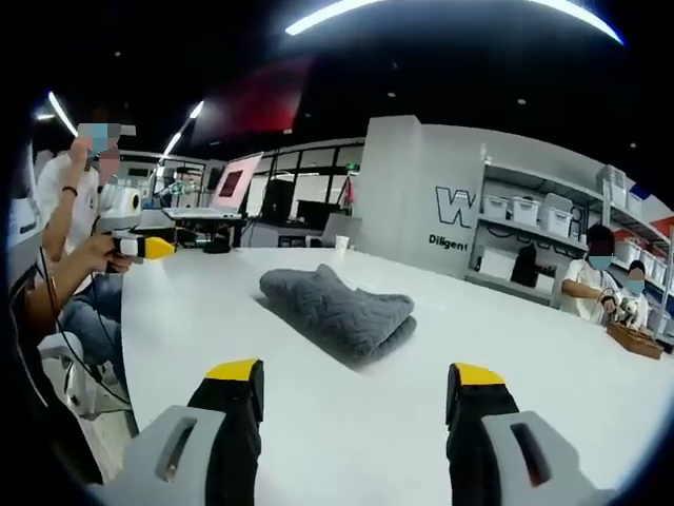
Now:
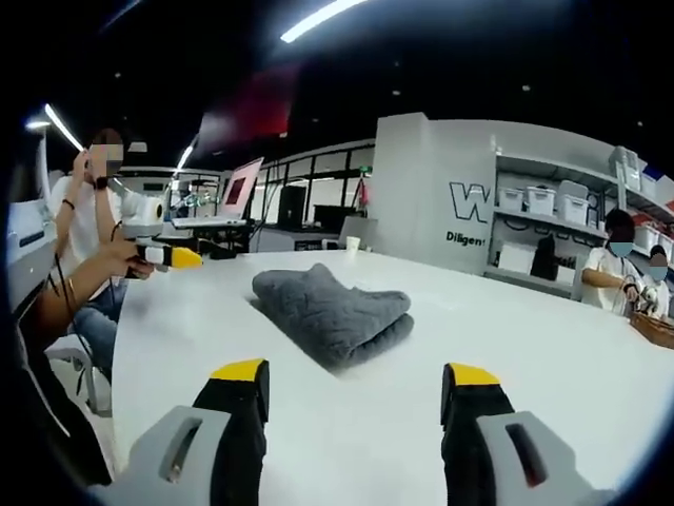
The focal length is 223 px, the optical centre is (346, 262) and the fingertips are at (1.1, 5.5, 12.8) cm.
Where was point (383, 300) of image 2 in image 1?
[391, 302]
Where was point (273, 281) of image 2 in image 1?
[284, 281]
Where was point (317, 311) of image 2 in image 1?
[337, 313]
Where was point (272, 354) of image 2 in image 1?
[284, 354]
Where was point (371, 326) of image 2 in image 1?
[387, 327]
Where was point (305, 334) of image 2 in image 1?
[327, 335]
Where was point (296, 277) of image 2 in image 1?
[307, 278]
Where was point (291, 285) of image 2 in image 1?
[304, 285]
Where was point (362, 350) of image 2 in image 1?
[379, 349]
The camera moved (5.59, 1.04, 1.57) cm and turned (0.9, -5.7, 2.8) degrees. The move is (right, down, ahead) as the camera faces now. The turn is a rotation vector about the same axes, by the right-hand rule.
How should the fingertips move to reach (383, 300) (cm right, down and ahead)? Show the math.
In image 1: (391, 302)
Lens distortion: small
Corrected for the turn = (391, 302) rotated by (-0.9, 5.7, -2.8) degrees = (417, 304)
Shift in x = 417 - 383 = 34 px
Pixels from centre = 417 - 346 = 71 px
Depth = (focal length * move right - pixels from centre * move ahead) / shift = (223 * 5.59 - 71 * 1.57) / 34 = (1246.57 - 111.47) / 34 = 1135.1 / 34 = 33.4 cm
Right of the camera ≈ 5.7 cm
Down from the camera ≈ 5.8 cm
Offset = (right, down, depth) - fingertips = (5.7, 5.8, 33.4) - (1.1, 5.5, 12.8) = (4.6, 0.3, 20.6) cm
Is that point where the fingertips would close? no
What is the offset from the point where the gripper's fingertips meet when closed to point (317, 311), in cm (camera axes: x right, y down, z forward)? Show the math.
In image 1: (337, 313)
Lens distortion: small
Corrected for the turn = (337, 313) rotated by (-0.9, 5.7, -2.8) degrees = (362, 317)
Shift in x = 362 - 317 = 45 px
Pixels from centre = 362 - 346 = 16 px
Depth = (focal length * move right - pixels from centre * move ahead) / shift = (223 * 5.59 - 16 * 1.57) / 45 = (1246.57 - 25.12) / 45 = 1221.45 / 45 = 27.1 cm
Right of the camera ≈ -3.6 cm
Down from the camera ≈ 6.1 cm
Offset = (right, down, depth) - fingertips = (-3.6, 6.1, 27.1) - (1.1, 5.5, 12.8) = (-4.7, 0.6, 14.3) cm
Is that point where the fingertips would close? no
